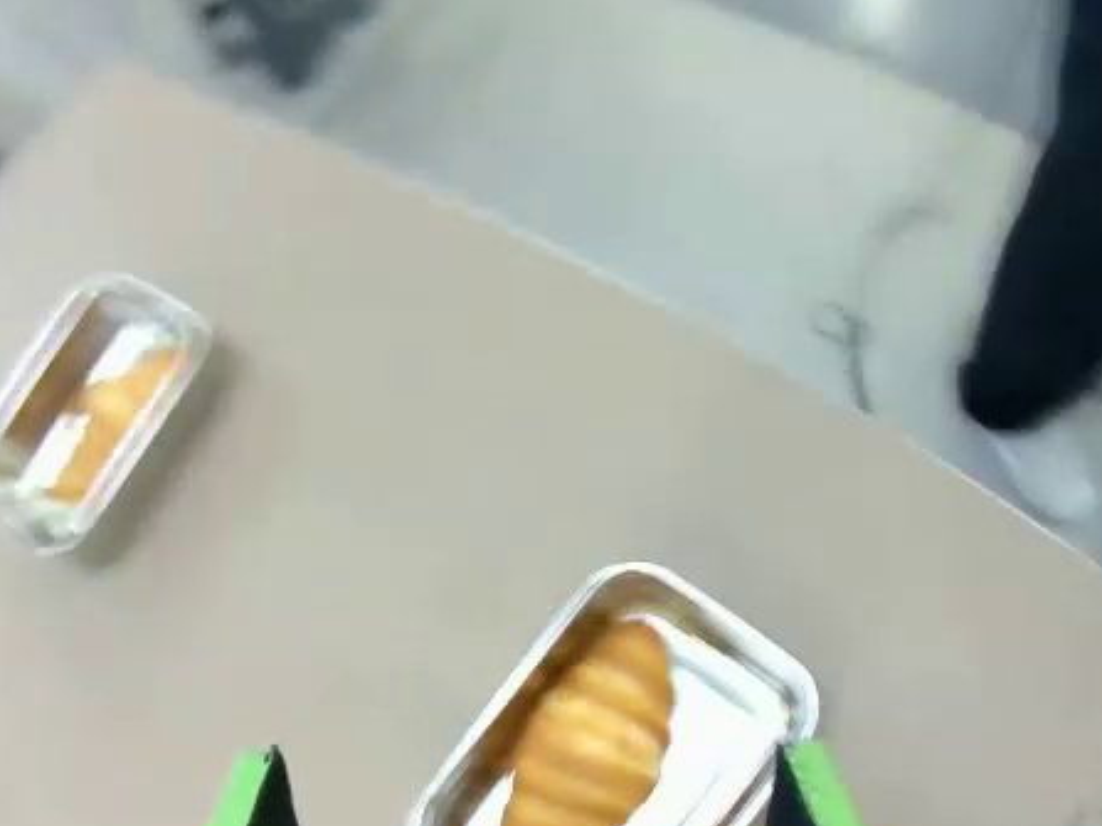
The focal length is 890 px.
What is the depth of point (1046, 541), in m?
0.41
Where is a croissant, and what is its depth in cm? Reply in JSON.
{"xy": [592, 745], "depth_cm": 40.5}
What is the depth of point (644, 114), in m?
1.64
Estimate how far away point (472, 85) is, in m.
1.79
